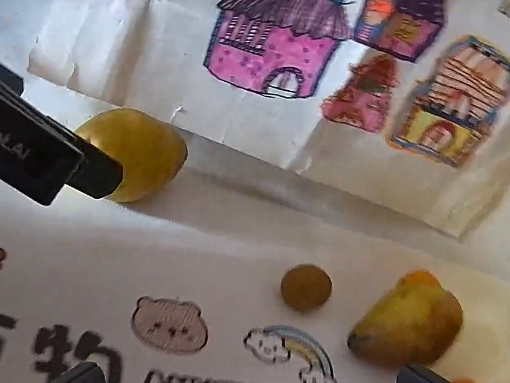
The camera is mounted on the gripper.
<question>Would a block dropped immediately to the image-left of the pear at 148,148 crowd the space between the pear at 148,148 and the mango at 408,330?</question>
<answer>no</answer>
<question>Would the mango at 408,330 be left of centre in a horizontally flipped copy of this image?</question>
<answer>yes</answer>
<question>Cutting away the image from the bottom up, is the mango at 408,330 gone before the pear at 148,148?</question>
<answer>yes</answer>
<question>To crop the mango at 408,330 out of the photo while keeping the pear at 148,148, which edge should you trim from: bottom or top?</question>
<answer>bottom</answer>
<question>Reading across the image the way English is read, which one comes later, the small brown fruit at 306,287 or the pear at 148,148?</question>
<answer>the small brown fruit</answer>
